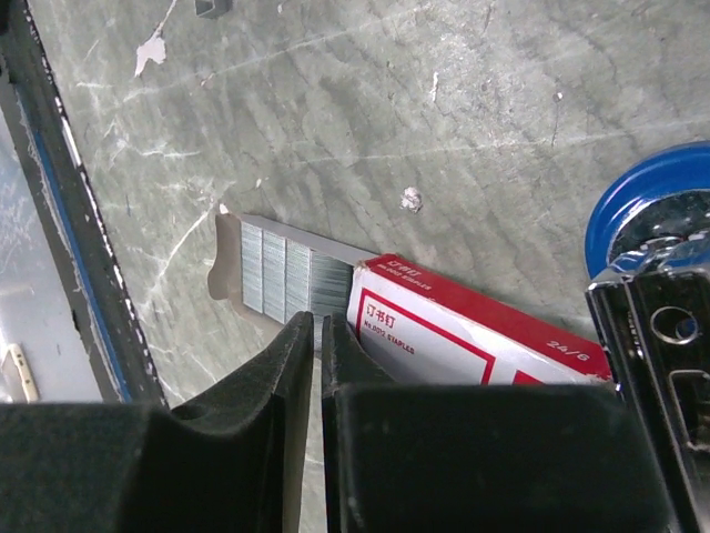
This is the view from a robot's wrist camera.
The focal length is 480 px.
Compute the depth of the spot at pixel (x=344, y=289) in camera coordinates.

150 millimetres or so.

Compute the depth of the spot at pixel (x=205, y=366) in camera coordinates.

244 millimetres or so.

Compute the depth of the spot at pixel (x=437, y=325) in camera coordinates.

117 millimetres or so.

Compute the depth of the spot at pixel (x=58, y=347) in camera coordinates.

441 millimetres or so.

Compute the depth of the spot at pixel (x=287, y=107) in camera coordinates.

158 millimetres or so.

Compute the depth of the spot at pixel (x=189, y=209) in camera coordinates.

218 millimetres or so.

